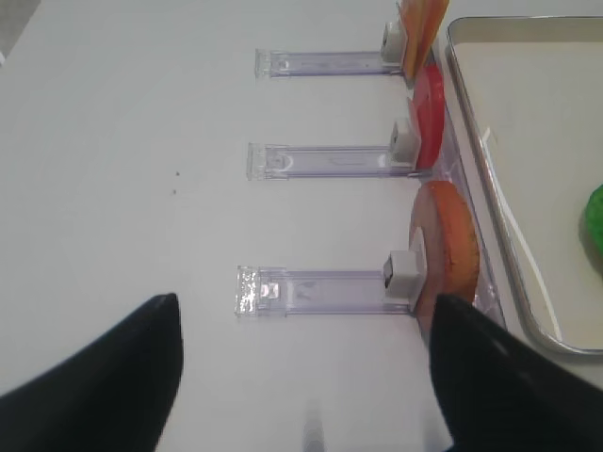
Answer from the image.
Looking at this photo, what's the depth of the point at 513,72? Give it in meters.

0.479

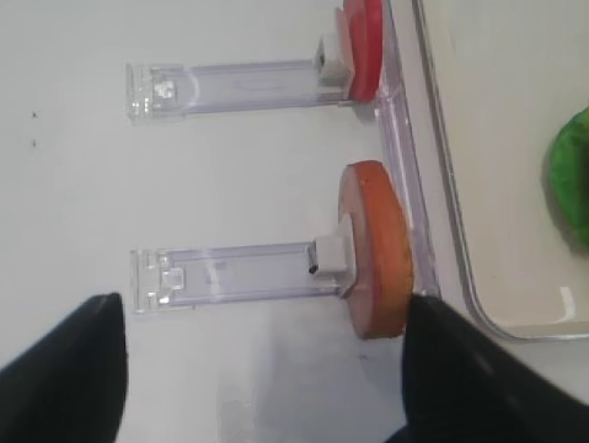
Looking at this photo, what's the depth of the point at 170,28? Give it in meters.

0.407

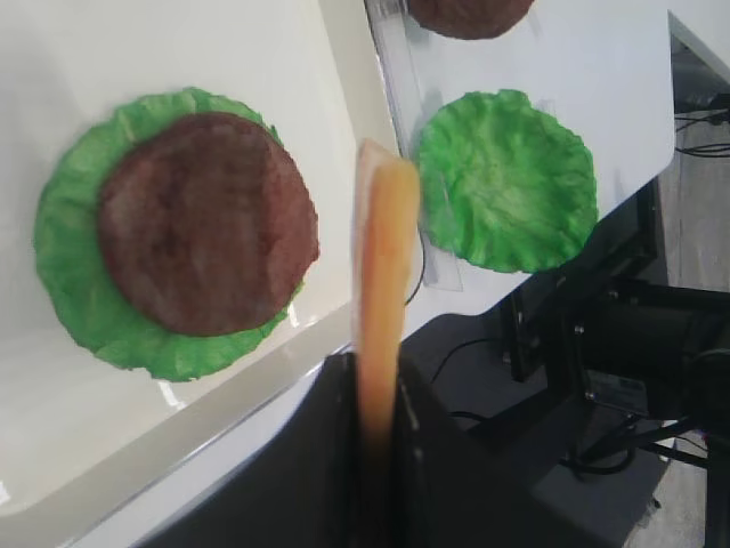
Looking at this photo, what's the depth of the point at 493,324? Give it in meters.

1.528

